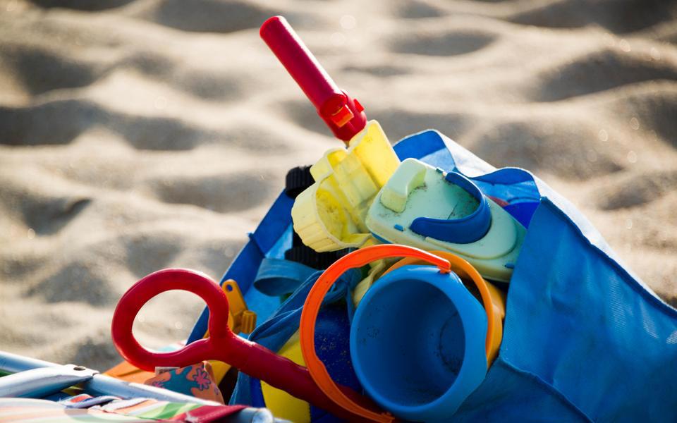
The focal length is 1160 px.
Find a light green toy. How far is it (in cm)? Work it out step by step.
Pixel: (446, 218)
Edge pixels: (381, 189), (519, 250)
Span in the image = √((519 − 381)² + (250 − 189)²) = 151 px
Physical span ≈ 15.2 cm
Depth = focal length × physical span ÷ span in the image = 1160 × 15.2 ÷ 151 = 116.8 cm
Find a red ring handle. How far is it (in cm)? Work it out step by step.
Pixel: (154, 290)
Edge pixels: (113, 339), (225, 297)
Span in the image = √((225 − 113)² + (339 − 297)²) = 120 px
Physical span ≈ 11.3 cm
Depth = focal length × physical span ÷ span in the image = 1160 × 11.3 ÷ 120 = 109.2 cm
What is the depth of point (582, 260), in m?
1.130
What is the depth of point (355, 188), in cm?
123.6
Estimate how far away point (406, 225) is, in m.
1.170
